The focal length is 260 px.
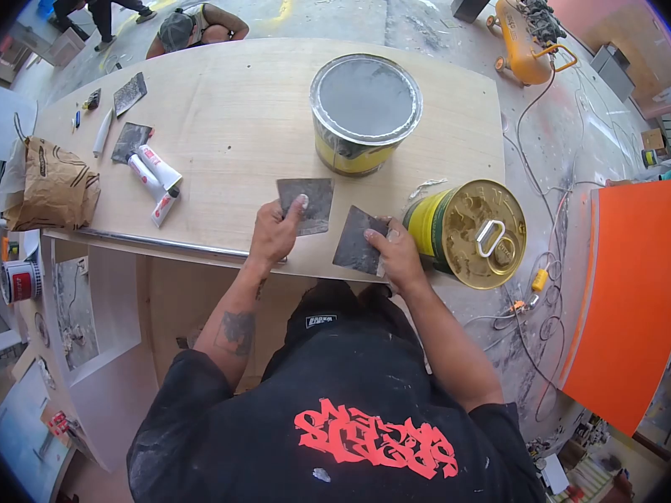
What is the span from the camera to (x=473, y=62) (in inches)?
51.80

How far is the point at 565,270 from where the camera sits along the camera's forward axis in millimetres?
1515

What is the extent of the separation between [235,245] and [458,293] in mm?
1344

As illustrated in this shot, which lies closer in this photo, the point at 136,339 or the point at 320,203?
the point at 320,203

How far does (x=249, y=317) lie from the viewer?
1.199 feet

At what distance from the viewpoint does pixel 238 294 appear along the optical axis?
35.5cm

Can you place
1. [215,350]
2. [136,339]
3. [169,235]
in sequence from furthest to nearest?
[136,339]
[169,235]
[215,350]

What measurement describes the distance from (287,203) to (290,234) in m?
0.05

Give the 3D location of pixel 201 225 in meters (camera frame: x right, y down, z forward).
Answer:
(-0.296, -0.057, 0.510)

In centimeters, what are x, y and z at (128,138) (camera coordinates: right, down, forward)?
(-56.6, -30.3, 47.7)

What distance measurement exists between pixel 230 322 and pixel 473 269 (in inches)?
14.33

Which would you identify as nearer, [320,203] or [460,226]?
[460,226]

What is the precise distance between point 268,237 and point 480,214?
318 mm

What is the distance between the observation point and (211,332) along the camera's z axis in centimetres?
33.8

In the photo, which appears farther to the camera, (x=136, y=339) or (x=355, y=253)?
(x=136, y=339)

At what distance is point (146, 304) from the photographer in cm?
122.6

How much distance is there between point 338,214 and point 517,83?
2.07 m

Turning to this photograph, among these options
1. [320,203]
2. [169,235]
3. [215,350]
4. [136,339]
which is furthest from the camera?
[136,339]

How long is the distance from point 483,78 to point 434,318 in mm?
658

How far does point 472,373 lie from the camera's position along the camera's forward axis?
0.31 m

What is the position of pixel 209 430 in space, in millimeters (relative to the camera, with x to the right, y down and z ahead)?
(-111, 157, 165)

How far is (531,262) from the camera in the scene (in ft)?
4.87

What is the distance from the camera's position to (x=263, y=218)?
14.99 inches
